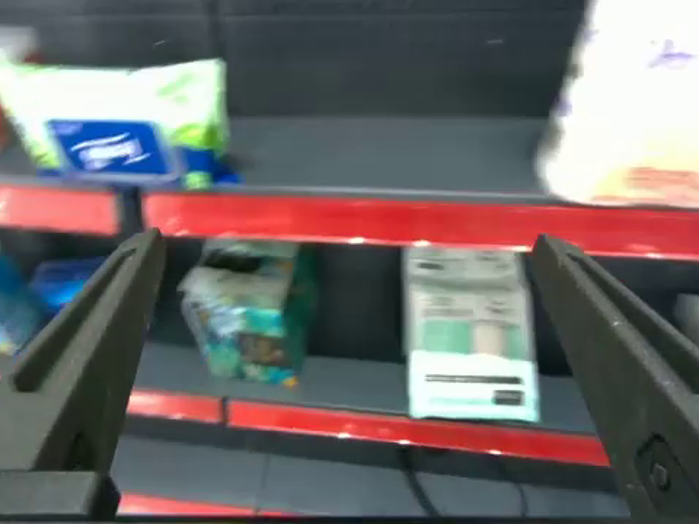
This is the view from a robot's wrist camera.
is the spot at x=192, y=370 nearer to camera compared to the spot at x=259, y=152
No.
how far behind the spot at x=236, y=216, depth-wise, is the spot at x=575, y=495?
Approx. 0.519 m.
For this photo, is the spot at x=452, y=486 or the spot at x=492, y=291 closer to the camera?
The spot at x=492, y=291.
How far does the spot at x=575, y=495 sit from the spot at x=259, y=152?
Approx. 0.885 m.
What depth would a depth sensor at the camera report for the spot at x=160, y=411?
Approx. 0.664 m.
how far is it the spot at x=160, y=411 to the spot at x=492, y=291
Approx. 0.499 m.
